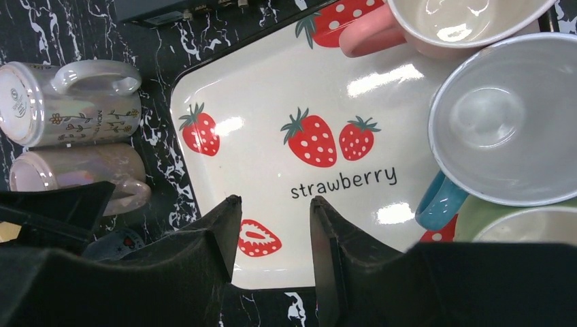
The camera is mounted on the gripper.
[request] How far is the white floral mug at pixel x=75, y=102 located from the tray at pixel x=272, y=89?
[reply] Straight line: 20.8 cm.
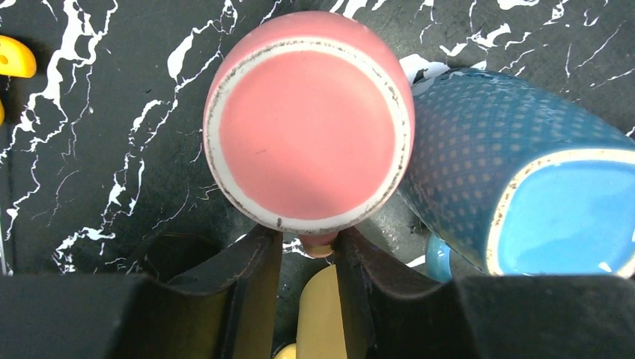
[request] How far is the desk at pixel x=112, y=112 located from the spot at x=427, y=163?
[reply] Straight line: 18.2 cm.
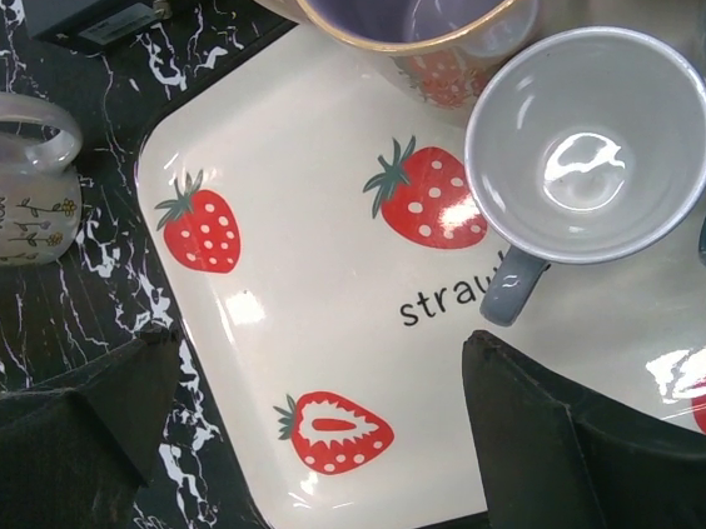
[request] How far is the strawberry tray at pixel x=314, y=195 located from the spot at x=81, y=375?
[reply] Straight line: 19.6 cm.
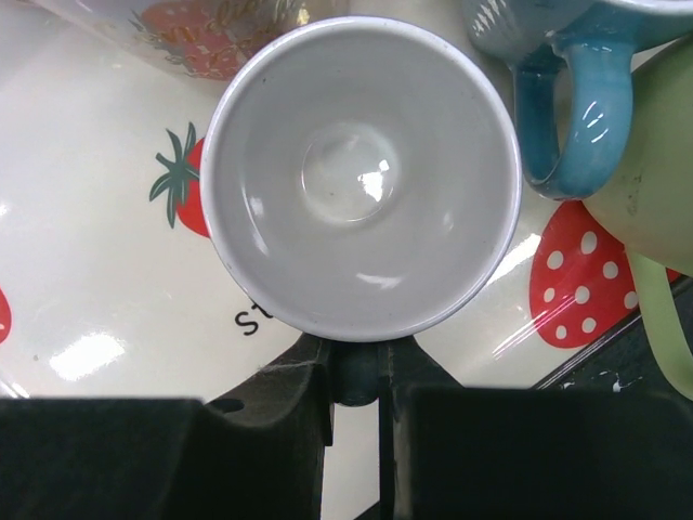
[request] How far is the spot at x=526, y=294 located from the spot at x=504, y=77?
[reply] Straight line: 9.3 cm.
